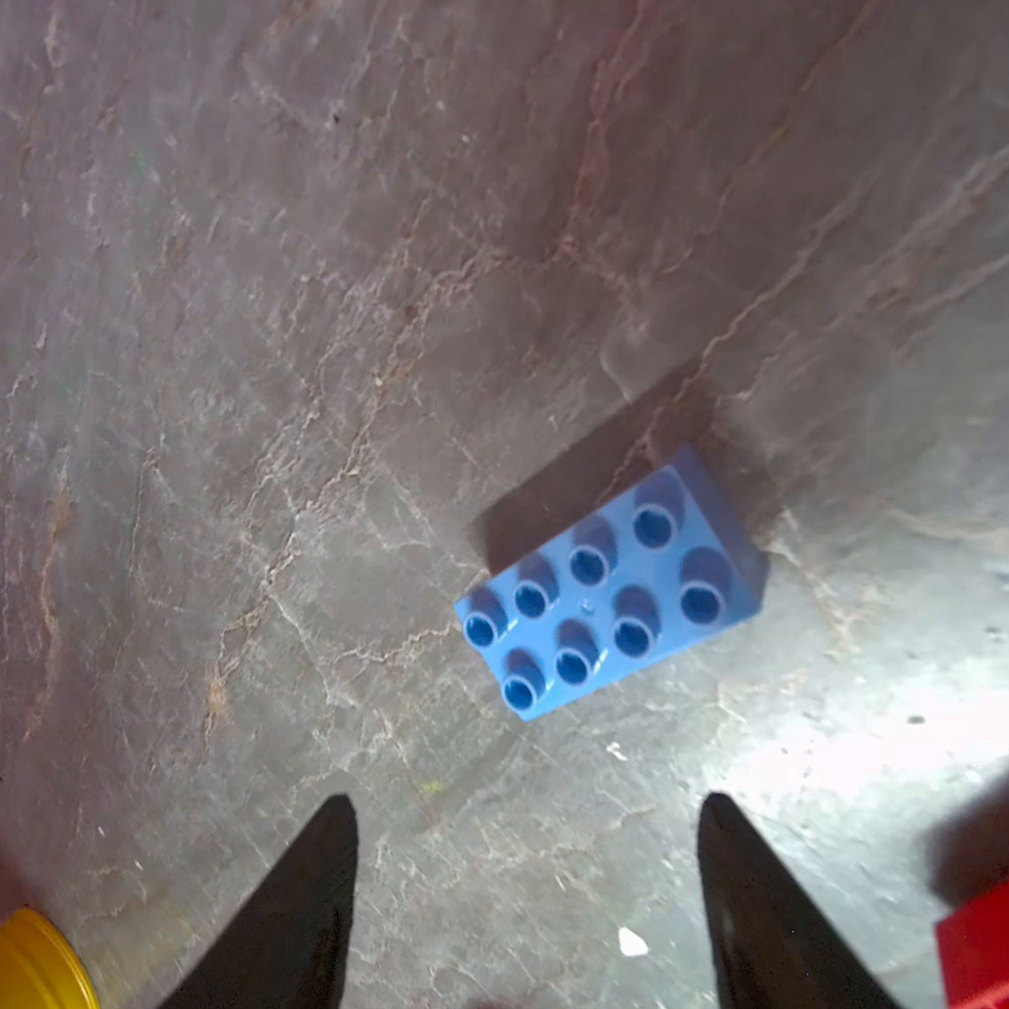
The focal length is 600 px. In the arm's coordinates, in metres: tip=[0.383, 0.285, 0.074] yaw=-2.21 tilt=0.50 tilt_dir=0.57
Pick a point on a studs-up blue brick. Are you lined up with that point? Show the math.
Studs-up blue brick: at (630, 587)
Spot straight below the gripper: (618, 692)
Gap right in the picture ~ 0.001 m
Gap up in the picture ~ 0.023 m
Picture right, in the arm's axes = (cos(yaw), sin(yaw)) = (cos(-2.21), sin(-2.21)) = (-0.597, -0.803)
Picture up, in the arm's axes = (-sin(yaw), cos(yaw)) = (0.803, -0.597)
Move = gap right * picture right + gap up * picture up = 0.001 * (-0.597, -0.803) + 0.023 * (0.803, -0.597) = (0.018, -0.015) m
Goal = tip + move = (0.383, 0.285) + (0.018, -0.015) = (0.401, 0.270) m
Distance to move = sqrt(0.018**2 + (-0.015)**2) = 0.023 m
Lined up (within 0.02 m)? 0.023 >= 0.02, so no
